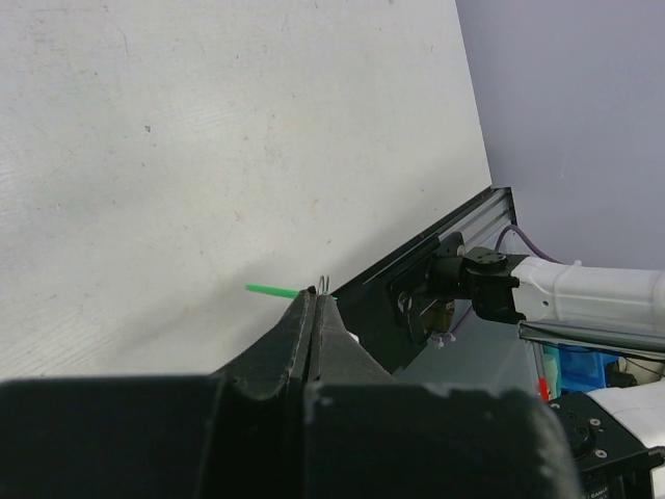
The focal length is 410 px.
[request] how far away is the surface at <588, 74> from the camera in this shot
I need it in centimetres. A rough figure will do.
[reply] It's about 62 centimetres away.
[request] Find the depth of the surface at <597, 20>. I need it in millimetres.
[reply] 580 millimetres or so.
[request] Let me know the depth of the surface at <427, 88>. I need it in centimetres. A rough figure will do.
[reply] It's about 61 centimetres away.
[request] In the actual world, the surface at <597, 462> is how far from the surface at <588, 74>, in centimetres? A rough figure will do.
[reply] It comes to 60 centimetres.
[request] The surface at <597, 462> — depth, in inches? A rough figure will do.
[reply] Depth: 9 inches.
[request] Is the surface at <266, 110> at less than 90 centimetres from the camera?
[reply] yes
